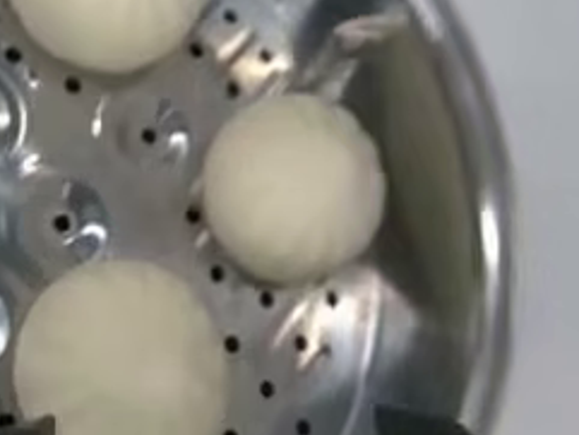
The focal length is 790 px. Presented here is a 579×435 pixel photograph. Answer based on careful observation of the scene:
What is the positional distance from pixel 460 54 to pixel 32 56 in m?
0.160

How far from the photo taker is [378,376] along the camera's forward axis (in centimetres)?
31.6

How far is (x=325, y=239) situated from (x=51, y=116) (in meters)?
0.110

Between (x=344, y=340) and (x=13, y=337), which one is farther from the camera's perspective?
(x=344, y=340)

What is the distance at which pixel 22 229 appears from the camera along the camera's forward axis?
0.272 meters

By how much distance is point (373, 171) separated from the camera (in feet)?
0.999

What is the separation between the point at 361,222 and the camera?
0.972ft

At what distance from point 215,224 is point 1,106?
0.293 ft

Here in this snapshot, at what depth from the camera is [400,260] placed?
323mm

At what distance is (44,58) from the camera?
291 millimetres

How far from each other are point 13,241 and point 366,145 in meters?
0.136

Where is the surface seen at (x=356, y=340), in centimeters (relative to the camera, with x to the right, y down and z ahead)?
(2.6, 4.9, 32.2)

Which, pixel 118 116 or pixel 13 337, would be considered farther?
pixel 118 116

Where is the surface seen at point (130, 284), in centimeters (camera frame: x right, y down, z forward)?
(-5.2, 2.2, 25.2)

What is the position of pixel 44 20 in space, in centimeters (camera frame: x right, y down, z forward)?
(-8.7, -7.0, 27.5)

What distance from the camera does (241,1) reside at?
0.334 metres

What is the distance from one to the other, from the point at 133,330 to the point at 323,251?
0.080 meters

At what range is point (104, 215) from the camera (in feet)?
0.948

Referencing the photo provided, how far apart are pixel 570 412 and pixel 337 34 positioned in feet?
0.699

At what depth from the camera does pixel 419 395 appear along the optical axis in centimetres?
29.8
